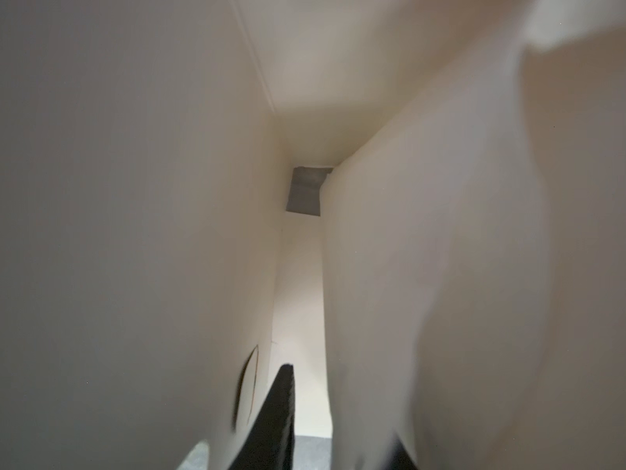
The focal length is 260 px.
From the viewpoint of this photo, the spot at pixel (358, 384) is 9.2 centimeters away.
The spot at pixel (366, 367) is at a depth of 9.6 centimeters.
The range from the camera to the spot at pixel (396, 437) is 6.5 centimeters.
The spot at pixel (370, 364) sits 9.6 centimeters from the camera.
